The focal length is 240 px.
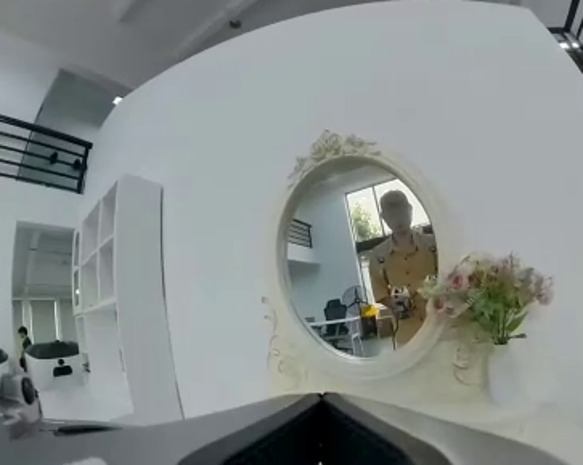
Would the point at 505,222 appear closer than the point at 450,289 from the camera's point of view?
No

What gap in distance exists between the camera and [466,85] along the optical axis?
550 mm

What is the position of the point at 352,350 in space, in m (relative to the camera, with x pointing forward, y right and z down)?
(0.590, 0.163, 0.319)

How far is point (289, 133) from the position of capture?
0.825 metres

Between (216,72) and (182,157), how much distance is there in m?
0.520

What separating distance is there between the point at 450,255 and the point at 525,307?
0.659 feet

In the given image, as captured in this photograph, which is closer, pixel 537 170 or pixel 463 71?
pixel 537 170

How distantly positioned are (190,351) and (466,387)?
103.7cm

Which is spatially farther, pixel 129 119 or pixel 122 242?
pixel 129 119

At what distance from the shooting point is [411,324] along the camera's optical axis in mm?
519

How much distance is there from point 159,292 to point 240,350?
0.605 m

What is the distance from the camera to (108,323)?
1.346 m

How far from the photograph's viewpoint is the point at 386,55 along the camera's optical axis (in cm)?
69.6

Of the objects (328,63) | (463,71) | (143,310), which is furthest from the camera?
(143,310)

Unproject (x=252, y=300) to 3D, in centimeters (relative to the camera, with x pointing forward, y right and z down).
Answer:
(78.1, -13.1, 22.4)

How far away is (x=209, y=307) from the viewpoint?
0.906 m

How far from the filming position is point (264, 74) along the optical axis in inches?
39.26

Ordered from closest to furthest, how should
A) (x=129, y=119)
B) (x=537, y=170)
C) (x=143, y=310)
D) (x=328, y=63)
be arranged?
1. (x=537, y=170)
2. (x=328, y=63)
3. (x=143, y=310)
4. (x=129, y=119)

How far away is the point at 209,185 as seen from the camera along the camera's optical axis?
1.034 m

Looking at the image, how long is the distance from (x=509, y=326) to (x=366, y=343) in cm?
35.2

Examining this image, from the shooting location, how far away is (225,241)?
90.8cm

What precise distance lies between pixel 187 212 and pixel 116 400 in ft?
3.397

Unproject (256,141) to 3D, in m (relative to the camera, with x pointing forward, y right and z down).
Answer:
(0.913, -0.135, -0.343)
